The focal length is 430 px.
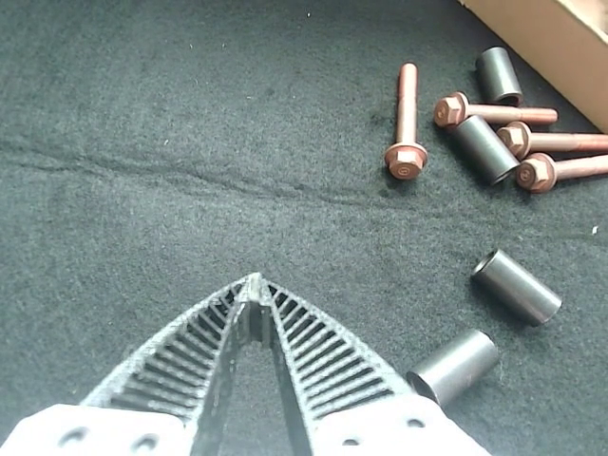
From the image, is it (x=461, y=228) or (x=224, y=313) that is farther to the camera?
(x=461, y=228)

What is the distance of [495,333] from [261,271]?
0.344 ft

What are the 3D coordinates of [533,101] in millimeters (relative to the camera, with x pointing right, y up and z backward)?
(137, 70, -249)

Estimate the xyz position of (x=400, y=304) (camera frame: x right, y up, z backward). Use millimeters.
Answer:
(45, -35, -186)

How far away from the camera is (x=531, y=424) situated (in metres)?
0.174

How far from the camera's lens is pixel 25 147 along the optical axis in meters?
0.189

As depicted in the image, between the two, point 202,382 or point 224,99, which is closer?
point 202,382

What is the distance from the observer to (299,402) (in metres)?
0.084

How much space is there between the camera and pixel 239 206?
195 mm

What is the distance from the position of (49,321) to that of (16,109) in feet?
0.326

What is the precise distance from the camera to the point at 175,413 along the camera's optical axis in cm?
8.1

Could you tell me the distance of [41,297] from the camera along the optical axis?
0.540ft

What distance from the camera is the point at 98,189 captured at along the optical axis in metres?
0.188

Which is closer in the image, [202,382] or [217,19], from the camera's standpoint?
[202,382]

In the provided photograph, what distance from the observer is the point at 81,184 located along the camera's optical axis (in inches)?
7.37

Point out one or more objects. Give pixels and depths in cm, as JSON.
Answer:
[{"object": "lone bolt", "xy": [406, 118], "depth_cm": 21.7}]

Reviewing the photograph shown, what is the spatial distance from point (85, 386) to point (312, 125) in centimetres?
15.2

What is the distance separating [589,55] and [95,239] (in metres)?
0.262
